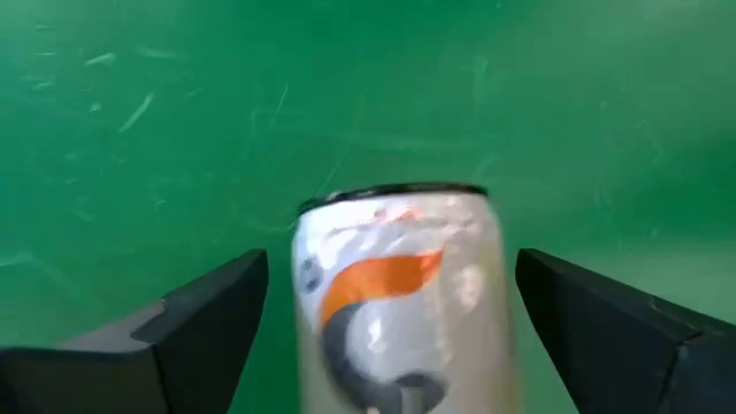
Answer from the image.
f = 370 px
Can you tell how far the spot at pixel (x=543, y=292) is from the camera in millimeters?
94 mm.

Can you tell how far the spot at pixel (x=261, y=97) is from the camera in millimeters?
140 mm.

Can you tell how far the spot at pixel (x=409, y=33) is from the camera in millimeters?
154 mm.

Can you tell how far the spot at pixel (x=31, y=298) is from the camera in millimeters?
117 mm.

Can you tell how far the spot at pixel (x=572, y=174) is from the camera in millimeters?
155 mm.

